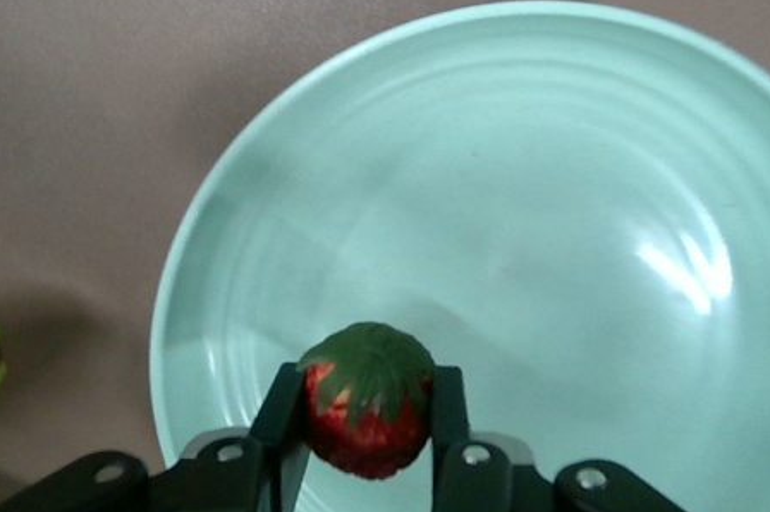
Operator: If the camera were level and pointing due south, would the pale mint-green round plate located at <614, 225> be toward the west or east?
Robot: West
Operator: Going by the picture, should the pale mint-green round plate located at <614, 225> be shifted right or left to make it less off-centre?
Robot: Left
